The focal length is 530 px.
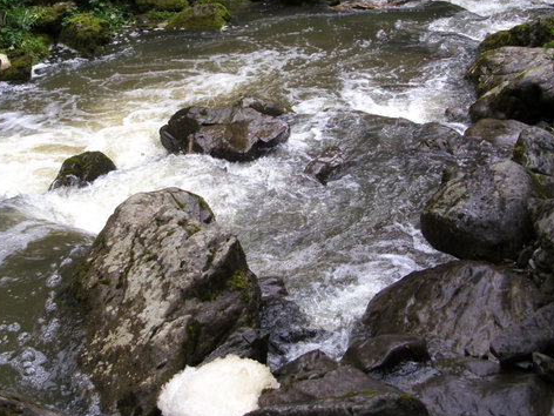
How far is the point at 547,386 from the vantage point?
329 cm

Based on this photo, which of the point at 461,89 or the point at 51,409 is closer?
the point at 51,409

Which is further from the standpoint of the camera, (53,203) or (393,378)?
(53,203)

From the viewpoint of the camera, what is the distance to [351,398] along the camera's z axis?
2.82m

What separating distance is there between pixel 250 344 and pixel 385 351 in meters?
0.92

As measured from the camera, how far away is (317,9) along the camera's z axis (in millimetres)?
13624

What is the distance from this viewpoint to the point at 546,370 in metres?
3.32

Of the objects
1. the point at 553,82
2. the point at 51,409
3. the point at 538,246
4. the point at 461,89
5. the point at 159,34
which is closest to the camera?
the point at 51,409

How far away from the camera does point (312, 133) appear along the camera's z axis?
297 inches

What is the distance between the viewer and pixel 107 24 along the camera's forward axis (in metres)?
12.0

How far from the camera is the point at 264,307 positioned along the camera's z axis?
4.41 meters

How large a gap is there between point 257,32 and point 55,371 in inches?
389

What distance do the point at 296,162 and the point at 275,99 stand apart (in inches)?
77.7

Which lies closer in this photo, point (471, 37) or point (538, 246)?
point (538, 246)

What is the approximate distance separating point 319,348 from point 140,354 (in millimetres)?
1343

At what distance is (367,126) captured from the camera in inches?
296

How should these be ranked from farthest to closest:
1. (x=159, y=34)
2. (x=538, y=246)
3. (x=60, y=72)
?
(x=159, y=34)
(x=60, y=72)
(x=538, y=246)

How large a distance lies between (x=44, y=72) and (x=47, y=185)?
486 centimetres

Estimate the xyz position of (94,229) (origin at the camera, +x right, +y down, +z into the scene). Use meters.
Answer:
(-2.11, 0.25, 5.94)

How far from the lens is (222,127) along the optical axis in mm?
7332

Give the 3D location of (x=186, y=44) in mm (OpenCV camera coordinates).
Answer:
(-2058, -3704, 11600)

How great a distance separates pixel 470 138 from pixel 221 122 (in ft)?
10.8

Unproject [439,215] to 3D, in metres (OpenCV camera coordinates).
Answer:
(1.48, 0.06, 5.00)
